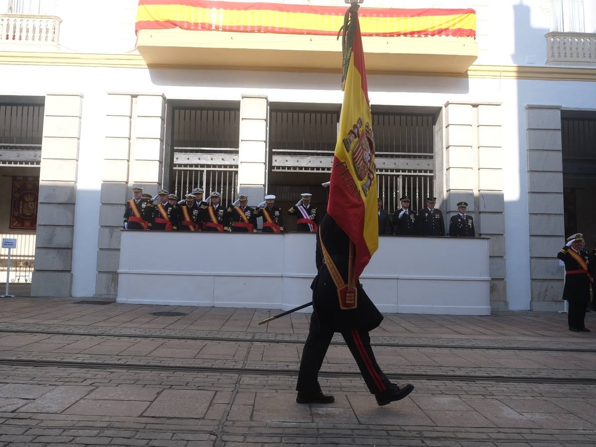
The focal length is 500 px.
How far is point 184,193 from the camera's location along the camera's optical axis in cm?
1321

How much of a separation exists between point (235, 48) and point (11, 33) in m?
5.86

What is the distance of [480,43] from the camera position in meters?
12.9

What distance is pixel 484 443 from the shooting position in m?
3.28

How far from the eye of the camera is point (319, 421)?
11.8ft

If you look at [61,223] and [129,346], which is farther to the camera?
[61,223]

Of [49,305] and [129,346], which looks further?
[49,305]

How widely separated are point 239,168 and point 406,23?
5259 millimetres

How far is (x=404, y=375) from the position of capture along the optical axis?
16.4 ft

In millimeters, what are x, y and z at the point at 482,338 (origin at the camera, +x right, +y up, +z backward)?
(2716, -1693, -7455)

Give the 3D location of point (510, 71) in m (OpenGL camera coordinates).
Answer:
(5.31, 3.80, -12.67)

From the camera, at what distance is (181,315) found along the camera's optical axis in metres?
9.08

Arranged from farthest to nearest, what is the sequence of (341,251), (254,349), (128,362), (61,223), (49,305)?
(61,223) → (49,305) → (254,349) → (128,362) → (341,251)

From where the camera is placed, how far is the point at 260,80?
12677mm

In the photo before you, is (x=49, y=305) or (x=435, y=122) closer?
(x=49, y=305)

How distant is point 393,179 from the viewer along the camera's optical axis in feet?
43.8

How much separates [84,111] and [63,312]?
18.3 ft

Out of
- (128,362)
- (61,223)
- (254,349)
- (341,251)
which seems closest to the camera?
(341,251)

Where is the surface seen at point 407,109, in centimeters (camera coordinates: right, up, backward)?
(282, 295, -1307)

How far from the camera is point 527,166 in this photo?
12.4 meters

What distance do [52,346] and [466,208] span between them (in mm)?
9240

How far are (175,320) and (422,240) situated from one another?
5193 millimetres

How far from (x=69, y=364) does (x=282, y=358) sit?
2.20m
